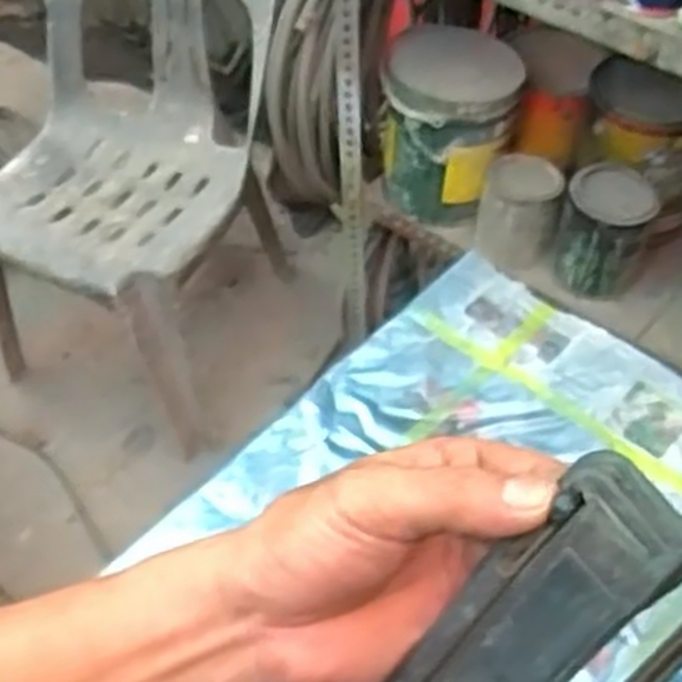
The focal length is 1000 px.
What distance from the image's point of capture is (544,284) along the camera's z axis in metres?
1.228

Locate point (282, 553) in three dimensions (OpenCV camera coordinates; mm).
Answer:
(-19, 70, 336)

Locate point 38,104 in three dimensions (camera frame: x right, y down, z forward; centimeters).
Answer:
(-63.3, -49.6, 209.3)

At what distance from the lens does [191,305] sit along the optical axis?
1885 millimetres

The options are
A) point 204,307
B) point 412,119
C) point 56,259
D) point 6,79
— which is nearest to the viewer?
point 412,119

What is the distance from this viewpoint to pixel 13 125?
192.7cm

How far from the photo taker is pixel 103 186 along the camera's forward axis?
1579 mm

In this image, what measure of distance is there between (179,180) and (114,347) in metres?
0.371

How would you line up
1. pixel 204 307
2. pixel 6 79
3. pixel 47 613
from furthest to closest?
pixel 6 79
pixel 204 307
pixel 47 613

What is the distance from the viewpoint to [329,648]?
0.343 m

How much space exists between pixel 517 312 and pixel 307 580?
2.480 ft

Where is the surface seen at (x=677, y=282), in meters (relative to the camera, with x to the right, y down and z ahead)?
(0.413, -0.072, 1.202)

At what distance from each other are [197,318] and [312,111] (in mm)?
684

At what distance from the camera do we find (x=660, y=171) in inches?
45.40

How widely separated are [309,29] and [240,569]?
3.036ft

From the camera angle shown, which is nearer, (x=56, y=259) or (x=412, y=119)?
(x=412, y=119)

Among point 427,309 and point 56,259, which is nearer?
point 427,309

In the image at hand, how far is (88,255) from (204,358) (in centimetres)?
36.1

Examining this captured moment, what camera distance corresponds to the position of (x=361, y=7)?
1128 mm

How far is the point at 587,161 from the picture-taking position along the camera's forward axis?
117.1 centimetres

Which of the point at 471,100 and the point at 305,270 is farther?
the point at 305,270

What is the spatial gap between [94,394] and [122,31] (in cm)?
87.1

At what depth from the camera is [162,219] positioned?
1.508 m
